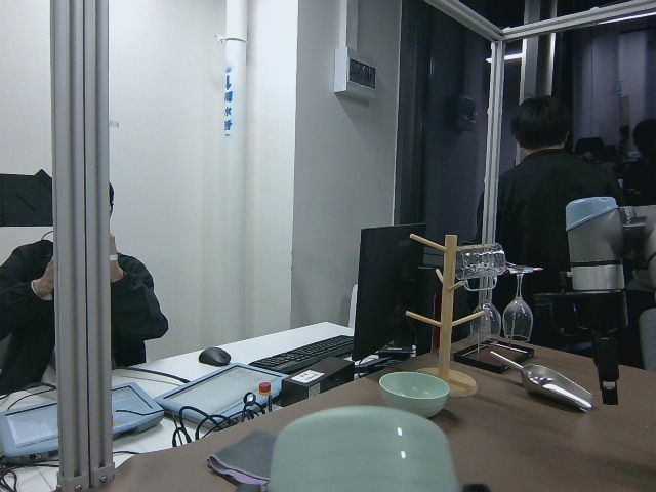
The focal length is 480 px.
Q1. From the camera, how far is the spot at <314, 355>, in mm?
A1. 1490mm.

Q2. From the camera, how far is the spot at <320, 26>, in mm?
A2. 2609mm.

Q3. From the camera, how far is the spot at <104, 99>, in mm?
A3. 615mm.

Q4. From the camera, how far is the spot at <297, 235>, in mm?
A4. 2633mm.

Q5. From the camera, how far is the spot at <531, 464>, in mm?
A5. 750mm.

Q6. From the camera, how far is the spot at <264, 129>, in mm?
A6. 2669mm.

